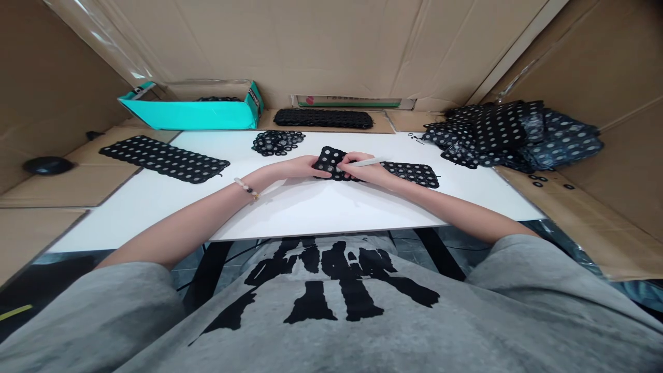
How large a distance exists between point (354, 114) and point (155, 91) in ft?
1.96

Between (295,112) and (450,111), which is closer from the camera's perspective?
(295,112)

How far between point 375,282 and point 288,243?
212mm

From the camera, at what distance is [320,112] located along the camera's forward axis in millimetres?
552

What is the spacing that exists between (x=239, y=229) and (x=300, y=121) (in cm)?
43.4

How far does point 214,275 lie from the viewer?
13.48 inches

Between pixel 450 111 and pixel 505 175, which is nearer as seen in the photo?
pixel 505 175

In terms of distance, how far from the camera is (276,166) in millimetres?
309

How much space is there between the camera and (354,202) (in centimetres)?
33.8

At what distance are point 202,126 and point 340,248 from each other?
57.2cm

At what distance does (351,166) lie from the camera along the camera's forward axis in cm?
34.2

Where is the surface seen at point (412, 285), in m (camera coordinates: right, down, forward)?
(0.094, 0.169, 0.209)

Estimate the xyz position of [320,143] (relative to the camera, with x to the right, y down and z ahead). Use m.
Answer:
(-0.049, -0.162, 0.491)

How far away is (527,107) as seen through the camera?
41.6cm

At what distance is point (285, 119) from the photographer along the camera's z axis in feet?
1.70

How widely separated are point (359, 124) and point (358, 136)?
50mm

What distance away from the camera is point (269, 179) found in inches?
11.66

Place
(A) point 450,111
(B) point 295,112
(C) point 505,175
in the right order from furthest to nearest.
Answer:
(A) point 450,111
(B) point 295,112
(C) point 505,175

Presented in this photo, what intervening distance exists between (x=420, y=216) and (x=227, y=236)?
0.35m

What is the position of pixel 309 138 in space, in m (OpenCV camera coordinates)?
(-0.083, -0.184, 0.500)

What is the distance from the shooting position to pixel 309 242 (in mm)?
341

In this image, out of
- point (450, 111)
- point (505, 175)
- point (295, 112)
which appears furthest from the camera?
point (450, 111)
